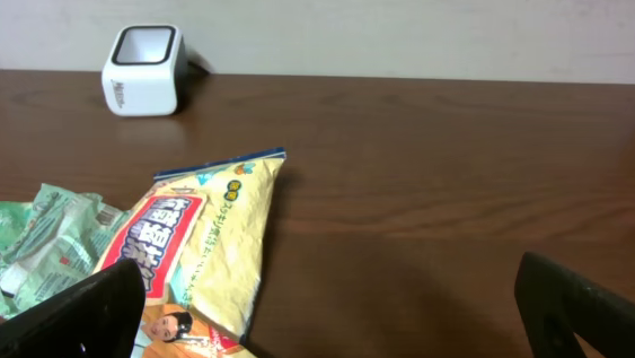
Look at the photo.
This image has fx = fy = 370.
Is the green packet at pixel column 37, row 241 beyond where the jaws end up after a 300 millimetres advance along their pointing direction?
no
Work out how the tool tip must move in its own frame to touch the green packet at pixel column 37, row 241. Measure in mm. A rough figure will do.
197 millimetres left, 83 millimetres down and 129 millimetres forward
